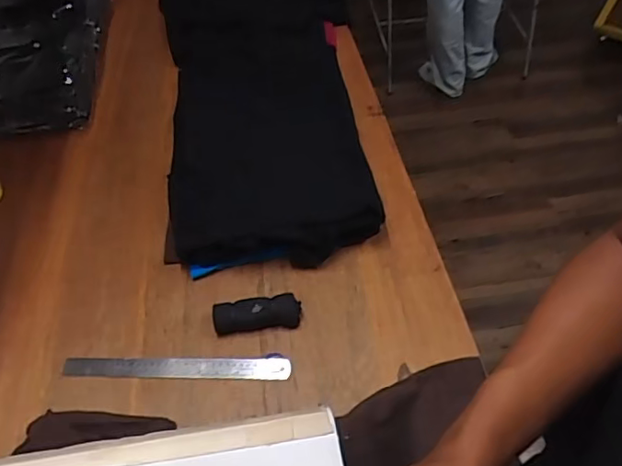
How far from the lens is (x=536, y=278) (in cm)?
180.7

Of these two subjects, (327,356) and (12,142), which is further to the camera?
(12,142)

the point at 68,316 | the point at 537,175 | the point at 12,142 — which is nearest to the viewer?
the point at 68,316

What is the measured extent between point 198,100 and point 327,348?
659mm

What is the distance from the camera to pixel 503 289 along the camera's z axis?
5.800 ft

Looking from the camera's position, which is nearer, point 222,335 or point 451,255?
point 222,335

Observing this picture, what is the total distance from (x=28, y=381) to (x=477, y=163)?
1.81m

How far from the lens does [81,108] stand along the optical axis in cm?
105.7

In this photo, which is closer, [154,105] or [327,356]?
[327,356]

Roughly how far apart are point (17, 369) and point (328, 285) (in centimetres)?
47.2

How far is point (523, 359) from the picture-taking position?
41.0cm

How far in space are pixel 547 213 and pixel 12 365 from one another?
1.77 meters

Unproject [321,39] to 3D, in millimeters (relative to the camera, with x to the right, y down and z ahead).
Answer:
(24, -440, 1209)

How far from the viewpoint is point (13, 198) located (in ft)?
3.23

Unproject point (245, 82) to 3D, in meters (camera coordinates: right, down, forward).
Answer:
(-0.148, -0.339, 1.199)

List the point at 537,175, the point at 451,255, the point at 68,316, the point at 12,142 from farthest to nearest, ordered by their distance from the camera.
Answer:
the point at 537,175 > the point at 451,255 > the point at 12,142 > the point at 68,316

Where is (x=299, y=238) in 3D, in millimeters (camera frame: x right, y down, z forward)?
(-18, 8, 830)

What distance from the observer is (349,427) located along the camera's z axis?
2.122 feet

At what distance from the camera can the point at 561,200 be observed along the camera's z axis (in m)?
2.03

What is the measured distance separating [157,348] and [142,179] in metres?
0.35

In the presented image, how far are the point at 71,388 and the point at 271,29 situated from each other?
0.81 metres

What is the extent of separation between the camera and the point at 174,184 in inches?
38.61

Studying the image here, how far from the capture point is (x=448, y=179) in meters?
2.06
